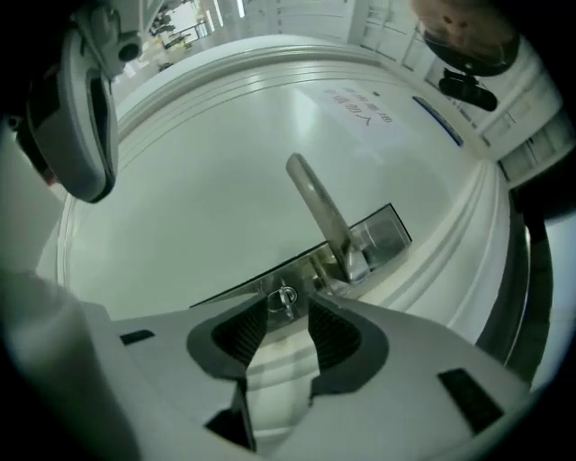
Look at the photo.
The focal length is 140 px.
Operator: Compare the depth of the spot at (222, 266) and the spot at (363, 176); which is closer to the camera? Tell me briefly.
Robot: The spot at (222, 266) sits closer.
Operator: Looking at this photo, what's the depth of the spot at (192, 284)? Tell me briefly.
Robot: Approximately 157 millimetres.
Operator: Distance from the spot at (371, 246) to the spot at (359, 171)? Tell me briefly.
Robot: Straight line: 125 millimetres.
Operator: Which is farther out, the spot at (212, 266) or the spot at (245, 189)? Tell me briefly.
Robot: The spot at (245, 189), it's more distant.
